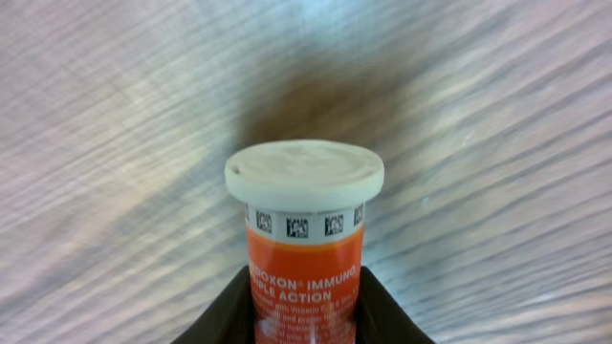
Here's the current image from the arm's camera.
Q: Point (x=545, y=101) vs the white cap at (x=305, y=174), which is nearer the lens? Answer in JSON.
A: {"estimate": "white cap at (x=305, y=174)"}
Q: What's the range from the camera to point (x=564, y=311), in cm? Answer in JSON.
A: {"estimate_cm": 13.8}
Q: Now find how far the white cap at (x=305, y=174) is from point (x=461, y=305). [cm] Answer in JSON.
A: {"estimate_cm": 11.7}
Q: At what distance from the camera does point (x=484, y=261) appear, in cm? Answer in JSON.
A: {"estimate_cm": 13.3}
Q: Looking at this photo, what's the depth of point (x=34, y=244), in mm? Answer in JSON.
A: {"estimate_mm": 144}
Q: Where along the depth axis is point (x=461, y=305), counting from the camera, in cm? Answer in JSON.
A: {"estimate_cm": 14.0}
